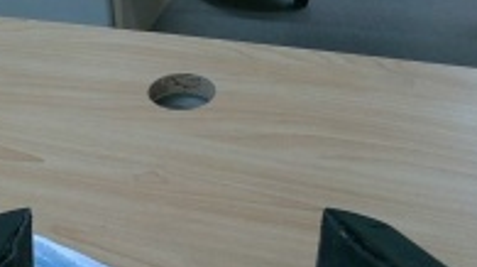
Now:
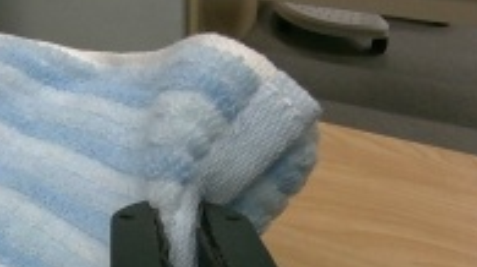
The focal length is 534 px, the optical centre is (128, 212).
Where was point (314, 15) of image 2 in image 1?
out of view
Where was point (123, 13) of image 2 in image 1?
out of view
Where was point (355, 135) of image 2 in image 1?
[263, 50]
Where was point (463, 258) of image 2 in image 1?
[369, 147]
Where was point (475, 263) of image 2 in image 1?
[380, 151]
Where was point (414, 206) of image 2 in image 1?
[321, 107]
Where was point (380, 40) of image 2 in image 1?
out of view
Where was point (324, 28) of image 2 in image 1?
out of view
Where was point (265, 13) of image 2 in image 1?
out of view
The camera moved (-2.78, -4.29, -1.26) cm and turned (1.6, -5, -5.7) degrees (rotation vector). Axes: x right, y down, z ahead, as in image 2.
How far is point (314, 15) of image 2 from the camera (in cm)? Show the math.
Same point in image 1: out of view, so can't triangulate
Depth ≈ 171.3 cm
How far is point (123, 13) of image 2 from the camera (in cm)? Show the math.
Same point in image 1: out of view, so can't triangulate
Depth ≈ 150.6 cm
